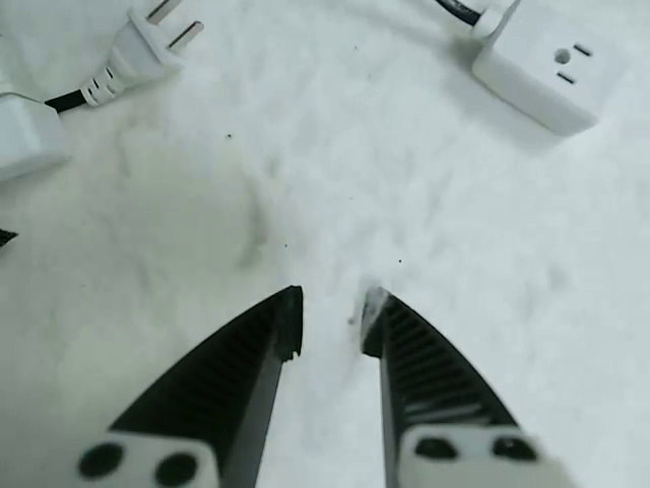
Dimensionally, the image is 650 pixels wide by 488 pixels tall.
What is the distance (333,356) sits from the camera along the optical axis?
175 millimetres

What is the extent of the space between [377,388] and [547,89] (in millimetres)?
124

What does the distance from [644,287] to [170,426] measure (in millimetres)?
180

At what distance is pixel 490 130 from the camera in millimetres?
181

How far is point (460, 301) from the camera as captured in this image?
0.177 metres

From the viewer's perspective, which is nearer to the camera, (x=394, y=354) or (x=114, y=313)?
(x=394, y=354)

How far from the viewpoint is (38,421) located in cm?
17.2

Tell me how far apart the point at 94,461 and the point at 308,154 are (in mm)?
131

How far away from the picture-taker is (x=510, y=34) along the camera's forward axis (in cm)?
16.3

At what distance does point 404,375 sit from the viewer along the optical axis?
9.9cm

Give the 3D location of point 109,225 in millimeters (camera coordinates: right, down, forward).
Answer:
(-81, -5, 177)

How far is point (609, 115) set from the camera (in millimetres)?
182

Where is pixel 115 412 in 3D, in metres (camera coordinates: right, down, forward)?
(-0.076, 0.065, 0.173)

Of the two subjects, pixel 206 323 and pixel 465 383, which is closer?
pixel 465 383

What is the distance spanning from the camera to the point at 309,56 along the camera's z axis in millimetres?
183

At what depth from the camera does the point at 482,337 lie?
0.579ft

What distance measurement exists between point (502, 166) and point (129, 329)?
15.6 centimetres

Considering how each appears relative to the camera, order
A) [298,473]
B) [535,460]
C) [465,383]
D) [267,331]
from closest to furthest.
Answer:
[535,460] → [465,383] → [267,331] → [298,473]

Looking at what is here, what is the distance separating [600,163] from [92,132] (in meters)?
0.198

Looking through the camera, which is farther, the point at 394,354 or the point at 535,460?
the point at 394,354

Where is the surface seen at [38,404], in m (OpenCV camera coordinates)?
(-0.105, 0.062, 0.173)

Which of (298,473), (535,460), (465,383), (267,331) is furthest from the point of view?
(298,473)

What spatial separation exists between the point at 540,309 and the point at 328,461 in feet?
0.323
